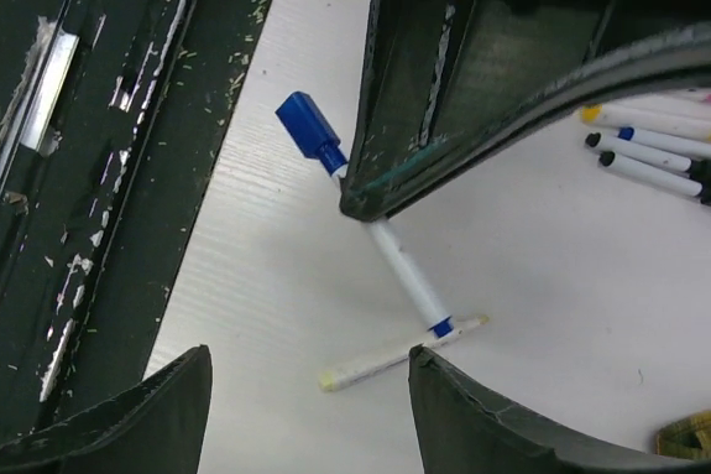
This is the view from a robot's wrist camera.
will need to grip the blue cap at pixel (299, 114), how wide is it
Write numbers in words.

Fourteen millimetres.

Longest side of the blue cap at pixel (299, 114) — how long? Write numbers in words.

Thirty-three millimetres.

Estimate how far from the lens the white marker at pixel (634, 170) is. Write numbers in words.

Three hundred fifteen millimetres.

